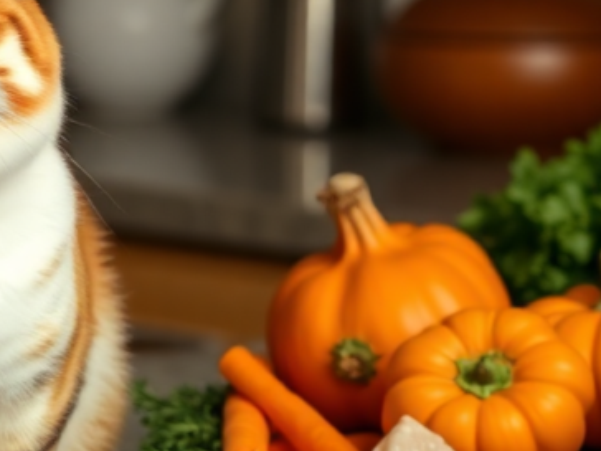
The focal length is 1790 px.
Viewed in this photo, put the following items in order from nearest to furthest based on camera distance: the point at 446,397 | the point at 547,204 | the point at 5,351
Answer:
1. the point at 5,351
2. the point at 446,397
3. the point at 547,204

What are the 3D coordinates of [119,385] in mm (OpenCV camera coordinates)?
(-108, 96, 1062)

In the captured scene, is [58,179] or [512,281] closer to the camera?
[58,179]

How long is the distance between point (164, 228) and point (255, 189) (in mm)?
123

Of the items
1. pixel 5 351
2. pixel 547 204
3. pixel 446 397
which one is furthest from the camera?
pixel 547 204

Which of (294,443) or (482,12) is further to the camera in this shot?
(482,12)

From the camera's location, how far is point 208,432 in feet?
3.44

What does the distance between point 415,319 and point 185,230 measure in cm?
108

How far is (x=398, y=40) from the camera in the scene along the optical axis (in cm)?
249

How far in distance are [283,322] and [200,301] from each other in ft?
3.47

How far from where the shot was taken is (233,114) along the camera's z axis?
301cm

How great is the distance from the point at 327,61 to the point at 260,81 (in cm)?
28

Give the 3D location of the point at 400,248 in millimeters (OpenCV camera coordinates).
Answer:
(65, 15, 1180)

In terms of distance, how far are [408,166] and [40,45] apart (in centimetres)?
160

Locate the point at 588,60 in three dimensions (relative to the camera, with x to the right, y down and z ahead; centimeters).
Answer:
(37, -22, 239)

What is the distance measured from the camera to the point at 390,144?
2695 millimetres

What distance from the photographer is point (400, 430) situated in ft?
3.22

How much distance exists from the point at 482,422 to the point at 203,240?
1.21 m

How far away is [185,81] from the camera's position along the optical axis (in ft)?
9.46

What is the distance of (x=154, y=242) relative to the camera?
7.40ft

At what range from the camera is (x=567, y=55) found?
238 cm

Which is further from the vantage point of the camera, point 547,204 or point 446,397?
point 547,204

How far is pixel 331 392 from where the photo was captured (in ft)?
3.72
